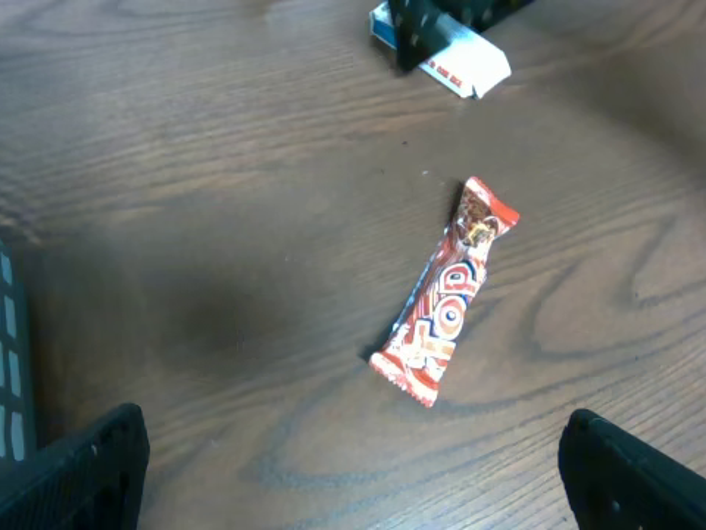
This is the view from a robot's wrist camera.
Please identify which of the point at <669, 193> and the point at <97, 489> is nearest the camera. It looks like the point at <97, 489> is nearer.
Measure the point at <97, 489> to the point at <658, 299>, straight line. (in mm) Approximately 431 mm.
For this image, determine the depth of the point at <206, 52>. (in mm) I'd say 457 mm.
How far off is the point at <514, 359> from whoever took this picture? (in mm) The point at <514, 359> sits about 355 mm away.
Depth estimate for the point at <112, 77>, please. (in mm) Looks like 433 mm.
